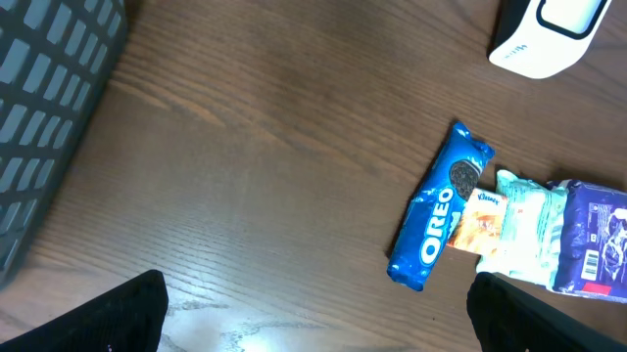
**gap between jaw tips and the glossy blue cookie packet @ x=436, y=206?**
about 11.3 in

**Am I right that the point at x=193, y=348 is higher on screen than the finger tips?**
no

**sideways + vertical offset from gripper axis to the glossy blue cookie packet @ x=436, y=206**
5.2 in right, 4.4 in down

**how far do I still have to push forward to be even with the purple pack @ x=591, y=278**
about 7.6 in

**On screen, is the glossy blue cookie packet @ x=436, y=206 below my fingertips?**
no

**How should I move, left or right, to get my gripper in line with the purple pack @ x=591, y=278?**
right

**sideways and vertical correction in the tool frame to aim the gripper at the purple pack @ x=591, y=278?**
12.0 in right, 7.1 in down

